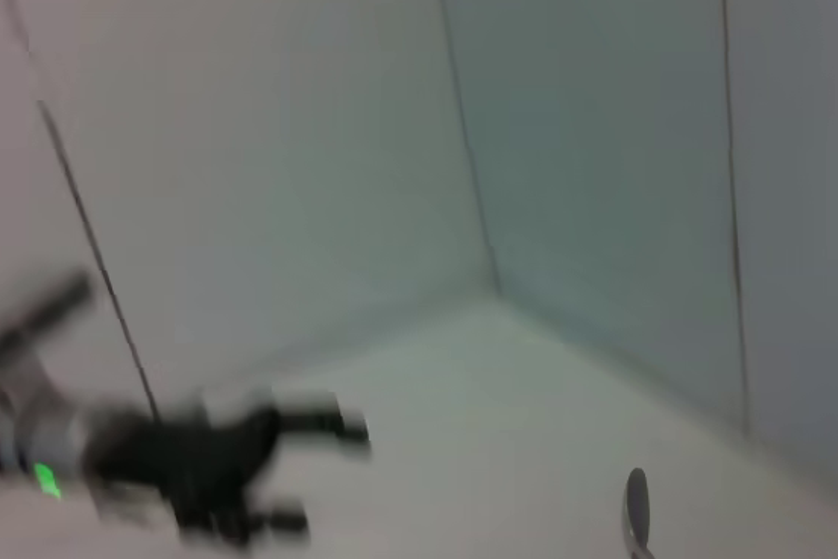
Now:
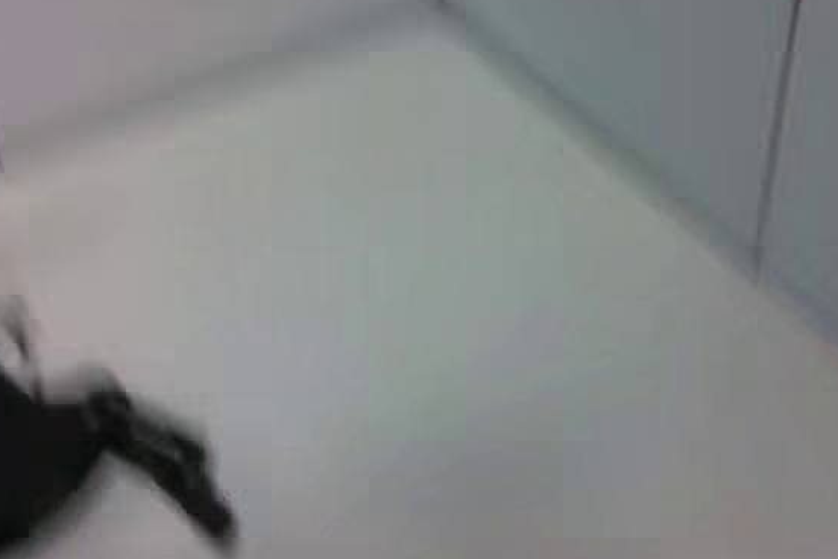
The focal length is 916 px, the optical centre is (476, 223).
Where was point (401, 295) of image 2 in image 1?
[487, 523]
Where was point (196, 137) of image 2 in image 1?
hidden
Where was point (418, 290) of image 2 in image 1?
[500, 519]
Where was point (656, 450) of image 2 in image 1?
out of view
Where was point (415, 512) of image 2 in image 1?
out of view
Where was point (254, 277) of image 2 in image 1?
[374, 519]
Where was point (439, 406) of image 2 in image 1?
out of view
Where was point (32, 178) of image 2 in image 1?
hidden
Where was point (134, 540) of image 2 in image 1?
out of view
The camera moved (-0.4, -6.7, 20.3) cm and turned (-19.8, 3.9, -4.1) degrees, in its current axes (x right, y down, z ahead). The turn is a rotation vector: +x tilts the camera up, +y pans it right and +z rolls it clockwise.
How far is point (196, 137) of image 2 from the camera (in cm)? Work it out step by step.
Match in image 1: hidden, so can't triangulate
Depth by eye ≈ 65.5 cm
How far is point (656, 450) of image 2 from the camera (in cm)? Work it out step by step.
Match in image 1: out of view, so can't triangulate
Depth by eye ≈ 45.3 cm
